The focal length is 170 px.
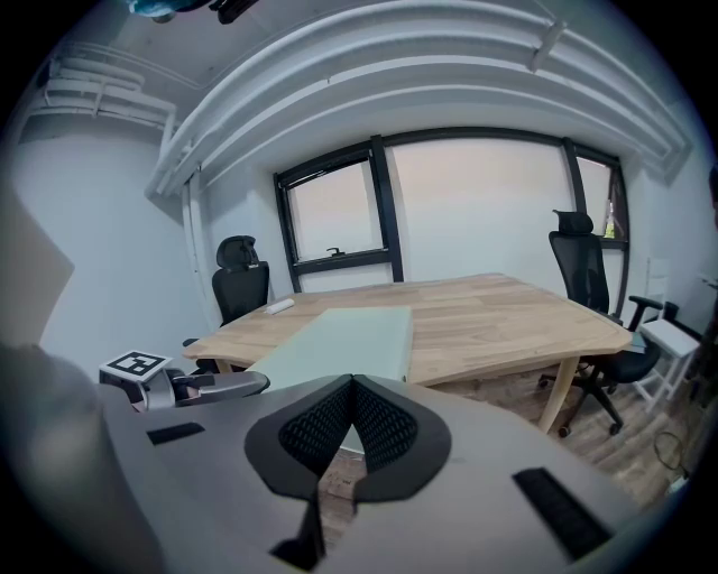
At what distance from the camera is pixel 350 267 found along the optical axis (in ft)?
4.116

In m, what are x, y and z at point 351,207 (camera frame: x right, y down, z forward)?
(-0.047, -0.610, 1.169)

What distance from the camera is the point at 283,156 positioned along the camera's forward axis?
39.56 inches

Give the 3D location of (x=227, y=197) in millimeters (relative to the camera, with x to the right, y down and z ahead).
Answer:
(-1108, -792, 1121)

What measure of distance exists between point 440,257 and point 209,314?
1978 mm

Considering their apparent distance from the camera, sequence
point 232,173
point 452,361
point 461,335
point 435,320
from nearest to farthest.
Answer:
1. point 452,361
2. point 461,335
3. point 435,320
4. point 232,173

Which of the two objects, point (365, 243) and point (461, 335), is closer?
point (461, 335)

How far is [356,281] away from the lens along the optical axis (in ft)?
4.232

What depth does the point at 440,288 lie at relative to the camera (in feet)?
2.211

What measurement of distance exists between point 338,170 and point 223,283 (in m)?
1.076

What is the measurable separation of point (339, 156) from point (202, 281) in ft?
4.983

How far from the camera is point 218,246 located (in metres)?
1.264

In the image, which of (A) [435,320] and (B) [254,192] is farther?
(B) [254,192]

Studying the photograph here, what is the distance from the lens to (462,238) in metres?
1.021

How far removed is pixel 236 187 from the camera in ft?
3.521

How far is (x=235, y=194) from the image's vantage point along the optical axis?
1091mm

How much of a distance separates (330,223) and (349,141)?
62.4 centimetres

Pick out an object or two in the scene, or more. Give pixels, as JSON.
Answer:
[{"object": "board", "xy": [338, 338]}]
